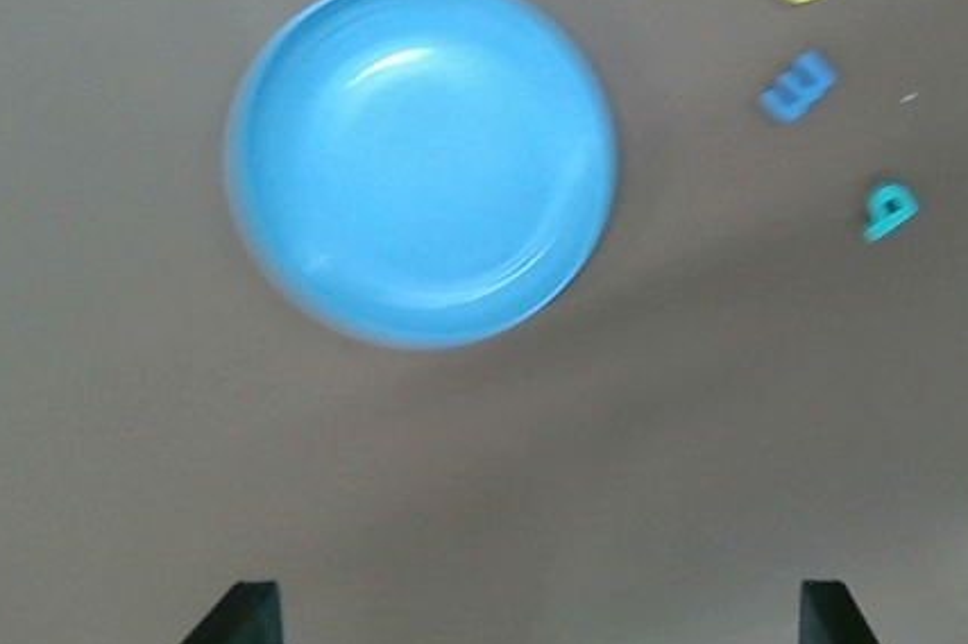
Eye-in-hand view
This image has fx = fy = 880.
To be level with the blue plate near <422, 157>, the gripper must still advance 0.326m.
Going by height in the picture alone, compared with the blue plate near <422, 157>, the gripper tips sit lower.
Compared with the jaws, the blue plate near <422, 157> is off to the left.
